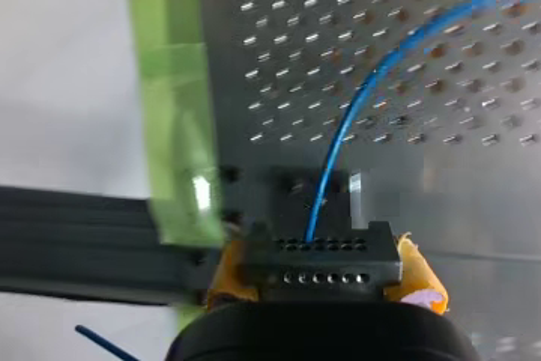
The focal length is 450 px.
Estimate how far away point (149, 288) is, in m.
0.341
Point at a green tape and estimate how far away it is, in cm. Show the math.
Position in the image: (178, 151)
Endpoints: (144, 127), (213, 120)
Size in the image = √((213 − 144)² + (127 − 120)²) = 69 px
Real size ≈ 4.9 cm
Distance from the camera = focal length × real size / size in the image = 450 × 4.9 / 69 = 32.0 cm
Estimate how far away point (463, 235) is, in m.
0.270
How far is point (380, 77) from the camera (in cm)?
26.6
